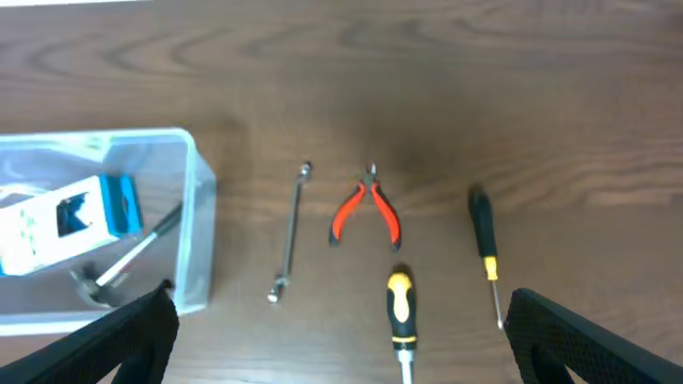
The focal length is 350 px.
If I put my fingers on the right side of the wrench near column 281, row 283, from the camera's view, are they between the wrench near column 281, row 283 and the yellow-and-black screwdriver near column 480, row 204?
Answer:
yes
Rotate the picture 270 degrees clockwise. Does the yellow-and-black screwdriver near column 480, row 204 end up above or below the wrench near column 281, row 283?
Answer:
above
